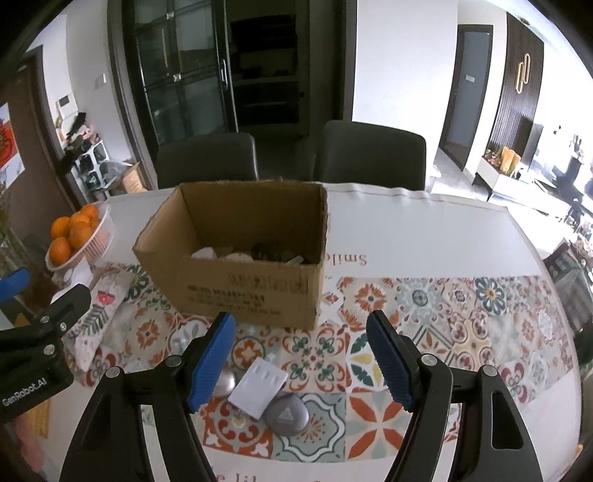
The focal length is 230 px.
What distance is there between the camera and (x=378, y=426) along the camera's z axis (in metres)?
0.224

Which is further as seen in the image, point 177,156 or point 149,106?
point 149,106

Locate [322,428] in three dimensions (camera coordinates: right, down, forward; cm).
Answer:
(2.9, 22.0, 22.9)

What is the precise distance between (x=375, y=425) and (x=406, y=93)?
1.461 m

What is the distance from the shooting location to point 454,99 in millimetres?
2241

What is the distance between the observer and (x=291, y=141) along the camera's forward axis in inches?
97.44

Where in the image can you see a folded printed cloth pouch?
[99, 315]

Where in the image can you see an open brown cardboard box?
(237,259)

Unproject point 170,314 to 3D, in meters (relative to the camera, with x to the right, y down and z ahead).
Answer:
(-0.222, 0.102, 0.338)

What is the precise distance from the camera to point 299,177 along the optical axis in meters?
1.741

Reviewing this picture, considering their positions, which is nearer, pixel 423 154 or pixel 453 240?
pixel 453 240

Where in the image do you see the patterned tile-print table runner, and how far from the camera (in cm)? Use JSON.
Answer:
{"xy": [426, 307], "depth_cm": 33.8}

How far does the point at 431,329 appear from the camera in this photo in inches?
12.27

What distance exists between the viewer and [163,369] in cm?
6.5

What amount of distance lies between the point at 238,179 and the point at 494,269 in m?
0.712

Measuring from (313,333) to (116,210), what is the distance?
0.713m

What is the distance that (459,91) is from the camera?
82.28 inches

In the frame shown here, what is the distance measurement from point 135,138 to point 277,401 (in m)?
1.857

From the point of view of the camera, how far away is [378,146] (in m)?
0.658

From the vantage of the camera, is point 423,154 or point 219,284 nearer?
point 219,284
